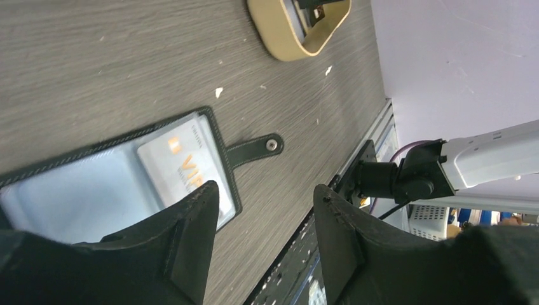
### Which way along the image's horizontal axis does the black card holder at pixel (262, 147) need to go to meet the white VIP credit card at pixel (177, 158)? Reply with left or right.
Left

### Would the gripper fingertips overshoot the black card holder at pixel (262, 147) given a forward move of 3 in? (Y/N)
N

